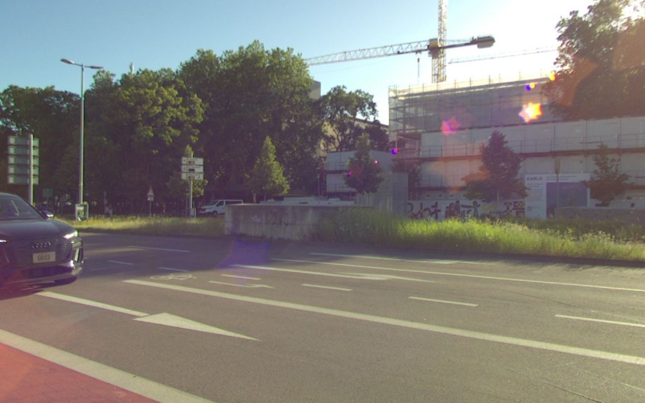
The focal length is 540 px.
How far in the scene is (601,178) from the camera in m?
42.3

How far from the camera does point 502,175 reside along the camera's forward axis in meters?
29.5

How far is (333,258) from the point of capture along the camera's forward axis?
12.9 m

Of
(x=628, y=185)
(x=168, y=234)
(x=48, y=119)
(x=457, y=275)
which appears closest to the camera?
(x=457, y=275)

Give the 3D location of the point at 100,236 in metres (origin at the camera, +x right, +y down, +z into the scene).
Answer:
(-9.16, 1.42, 21.80)

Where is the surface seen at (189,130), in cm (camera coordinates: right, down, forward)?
(-1629, -847, 6524)

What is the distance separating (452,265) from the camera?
11441 millimetres

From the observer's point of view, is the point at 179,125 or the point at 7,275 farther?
the point at 179,125

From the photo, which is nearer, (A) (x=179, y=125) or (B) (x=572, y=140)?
(B) (x=572, y=140)

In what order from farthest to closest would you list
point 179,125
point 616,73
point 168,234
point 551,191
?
point 179,125, point 616,73, point 551,191, point 168,234

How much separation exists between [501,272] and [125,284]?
7004mm

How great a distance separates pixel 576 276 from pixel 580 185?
1522 inches

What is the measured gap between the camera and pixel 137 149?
61612 mm

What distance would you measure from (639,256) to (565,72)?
5603cm

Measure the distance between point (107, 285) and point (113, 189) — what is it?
225 feet

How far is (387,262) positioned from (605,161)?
36.2m

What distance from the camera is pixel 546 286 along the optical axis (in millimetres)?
8808

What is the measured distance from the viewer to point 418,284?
9.16 metres

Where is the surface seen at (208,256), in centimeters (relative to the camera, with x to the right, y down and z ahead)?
(-297, 138, 1385)

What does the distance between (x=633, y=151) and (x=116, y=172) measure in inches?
1976

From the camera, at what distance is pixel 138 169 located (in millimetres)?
68614

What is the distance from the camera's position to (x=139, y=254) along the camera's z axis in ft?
48.2

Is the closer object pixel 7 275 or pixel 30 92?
pixel 7 275
